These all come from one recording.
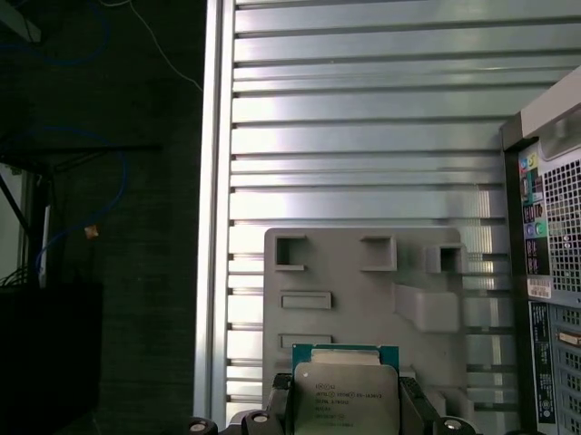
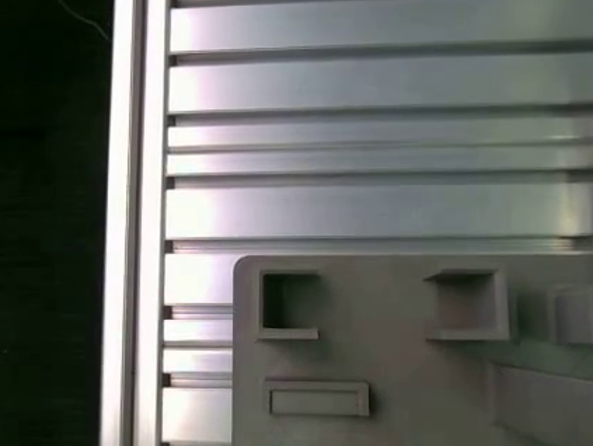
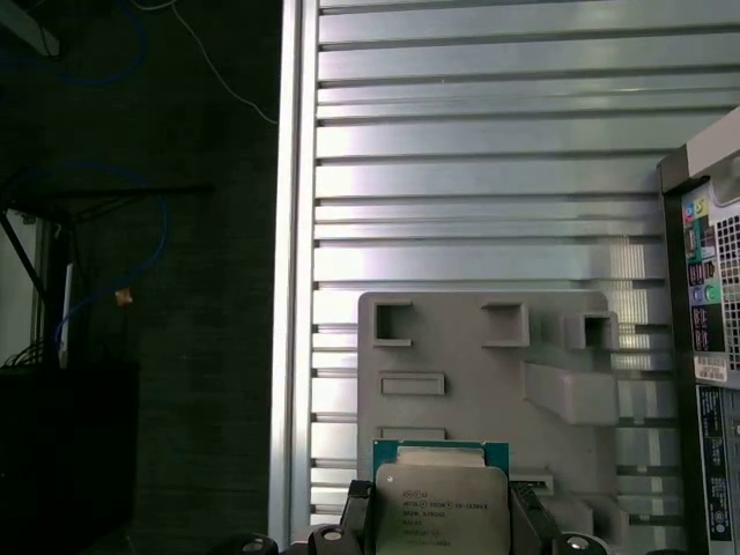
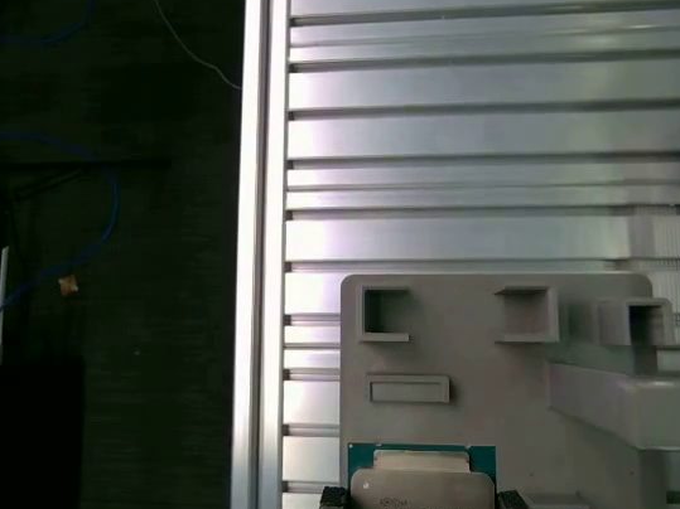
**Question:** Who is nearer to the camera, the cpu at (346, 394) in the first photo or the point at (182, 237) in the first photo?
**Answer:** cpu at (346, 394) in the first photo

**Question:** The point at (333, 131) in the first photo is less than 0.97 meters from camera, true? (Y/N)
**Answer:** Y.

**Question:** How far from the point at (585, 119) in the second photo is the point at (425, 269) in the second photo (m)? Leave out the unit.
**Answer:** 0.135

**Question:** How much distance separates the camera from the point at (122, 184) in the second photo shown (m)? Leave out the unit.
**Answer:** 0.328

